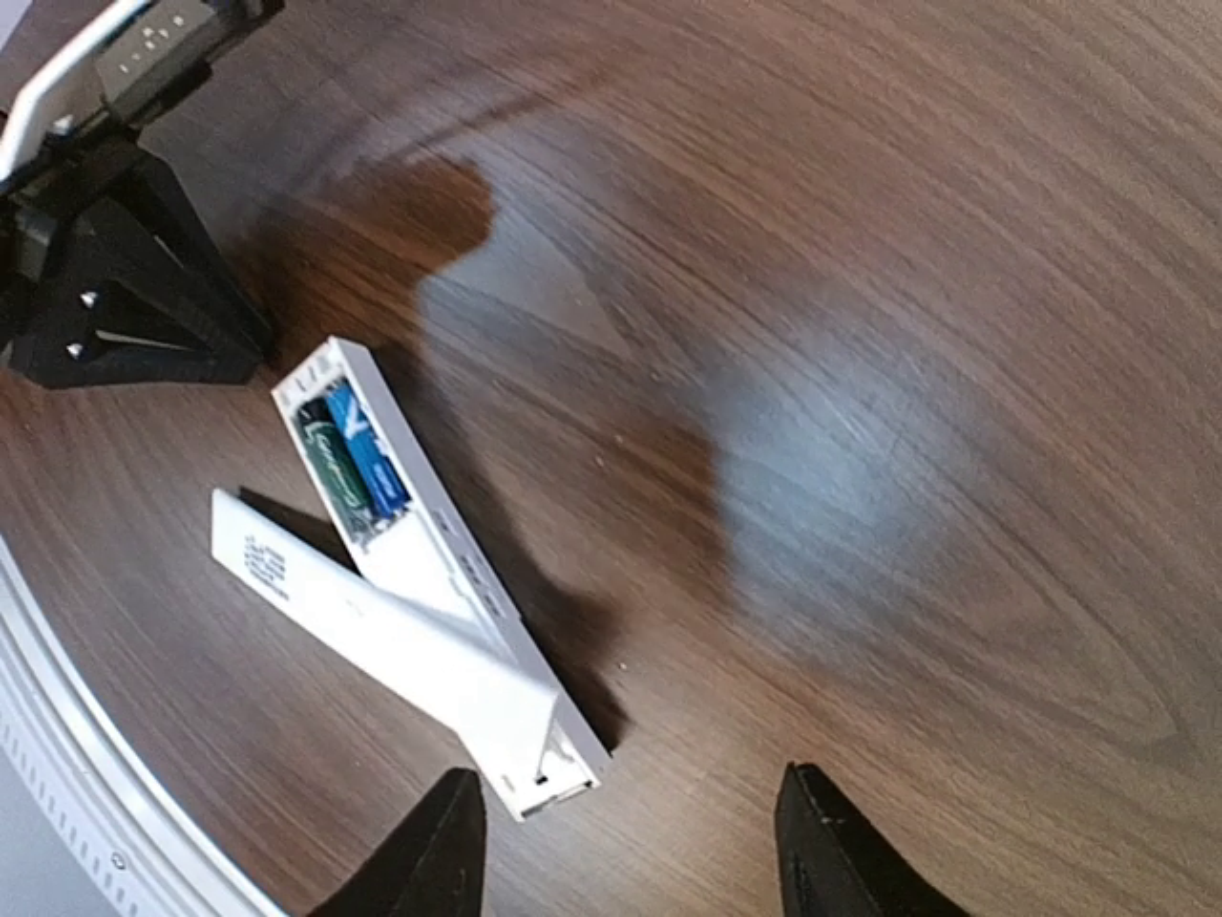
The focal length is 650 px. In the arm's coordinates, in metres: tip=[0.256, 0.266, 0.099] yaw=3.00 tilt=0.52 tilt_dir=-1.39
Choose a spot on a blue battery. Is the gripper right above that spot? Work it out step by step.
Blue battery: pixel (388, 491)
Where the gripper would land: (685, 668)
Error right in the image ~ -0.078 m
Error up in the image ~ 0.052 m
Image right, in the arm's axes = (cos(yaw), sin(yaw)) = (cos(3.00), sin(3.00)) = (-0.990, 0.141)
Image up, in the arm's axes = (-sin(yaw), cos(yaw)) = (-0.141, -0.990)
Move = error right * image right + error up * image up = -0.078 * (-0.990, 0.141) + 0.052 * (-0.141, -0.990) = (0.070, -0.062) m
Target = tip + move = (0.256, 0.266) + (0.070, -0.062) = (0.326, 0.204) m
Distance to move = sqrt(0.070**2 + (-0.062)**2) = 0.094 m
Lined up (within 0.02 m)? 0.094 >= 0.02, so no
